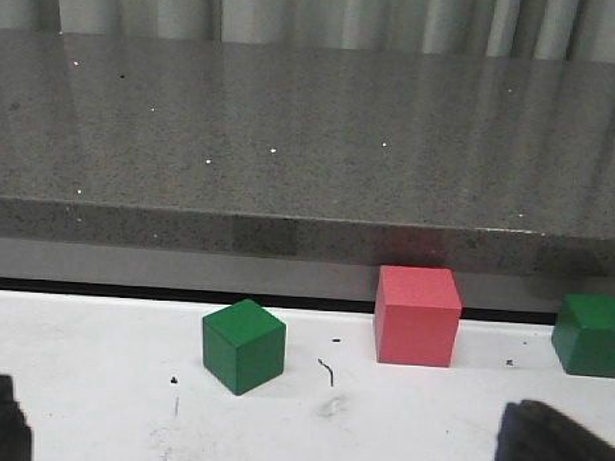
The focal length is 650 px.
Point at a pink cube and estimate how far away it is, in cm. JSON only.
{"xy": [418, 304], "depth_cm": 50.9}
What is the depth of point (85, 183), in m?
0.60
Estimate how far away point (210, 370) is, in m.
0.52
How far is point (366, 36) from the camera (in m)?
1.06
